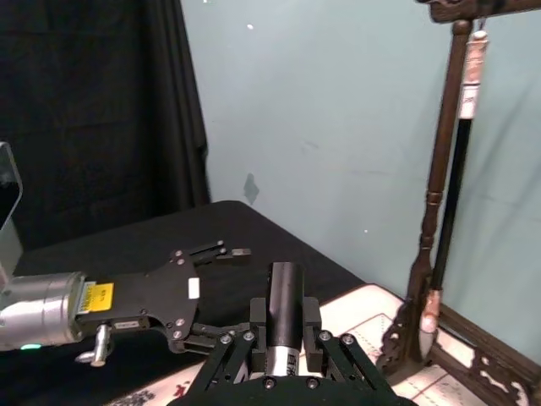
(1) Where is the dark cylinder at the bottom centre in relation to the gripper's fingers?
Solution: The dark cylinder is between the two fingers of the gripper.
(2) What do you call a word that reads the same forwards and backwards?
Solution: A palindrome
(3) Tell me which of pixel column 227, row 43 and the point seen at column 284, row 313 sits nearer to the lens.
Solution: the point seen at column 284, row 313
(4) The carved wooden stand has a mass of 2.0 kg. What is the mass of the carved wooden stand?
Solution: The carved wooden stand has a mass of 2.0 kg.
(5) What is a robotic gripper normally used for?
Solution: It is normally used for grasping, holding and moving objects.
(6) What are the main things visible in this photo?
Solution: The photo shows a black cylinder in a gripper, another robot arm, a carved wooden stand with a long brush-like object hanging from it, a black cloth, a black curtain and a pale blue wall.
